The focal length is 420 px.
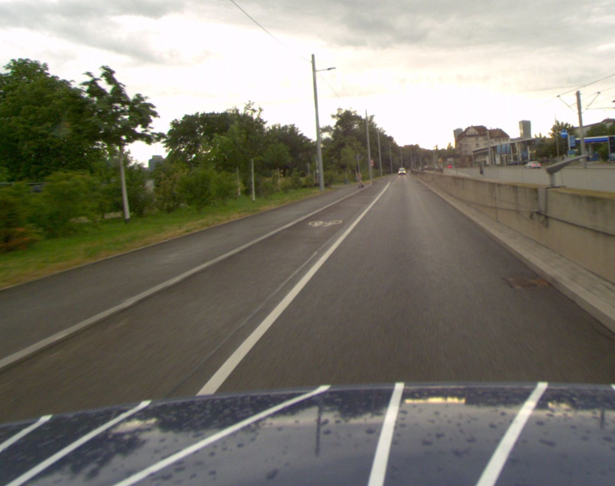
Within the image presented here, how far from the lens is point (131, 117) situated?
1486cm

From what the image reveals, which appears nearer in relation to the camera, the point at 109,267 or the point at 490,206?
the point at 109,267

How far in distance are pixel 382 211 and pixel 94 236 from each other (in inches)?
366

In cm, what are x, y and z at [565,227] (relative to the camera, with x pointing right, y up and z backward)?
(360, 17, -532)

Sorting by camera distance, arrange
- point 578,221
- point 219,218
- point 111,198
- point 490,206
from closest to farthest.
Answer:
point 578,221 < point 490,206 < point 219,218 < point 111,198

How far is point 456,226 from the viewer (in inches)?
442

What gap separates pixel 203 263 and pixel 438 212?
8.95 metres

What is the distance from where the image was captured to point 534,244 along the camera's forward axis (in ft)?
22.7

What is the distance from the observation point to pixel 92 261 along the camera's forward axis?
9.78m

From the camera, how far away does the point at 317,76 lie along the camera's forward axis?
32.7 metres

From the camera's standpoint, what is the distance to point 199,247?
36.1 feet

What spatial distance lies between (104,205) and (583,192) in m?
25.9

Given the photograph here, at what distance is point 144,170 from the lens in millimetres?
21295

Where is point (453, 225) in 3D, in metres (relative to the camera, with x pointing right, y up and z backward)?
(4.14, 0.43, -11.38)

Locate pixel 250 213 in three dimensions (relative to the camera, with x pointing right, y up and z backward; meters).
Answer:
(-2.10, 1.28, -18.36)

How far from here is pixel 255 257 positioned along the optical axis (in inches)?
364

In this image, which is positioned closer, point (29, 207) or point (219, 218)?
point (29, 207)

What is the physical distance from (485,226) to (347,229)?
3969mm

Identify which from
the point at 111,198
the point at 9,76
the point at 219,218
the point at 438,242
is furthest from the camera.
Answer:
the point at 9,76

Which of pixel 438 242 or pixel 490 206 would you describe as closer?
pixel 438 242

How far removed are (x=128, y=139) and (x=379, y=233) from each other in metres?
9.08

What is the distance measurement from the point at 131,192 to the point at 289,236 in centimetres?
930

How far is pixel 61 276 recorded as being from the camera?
8.66 m
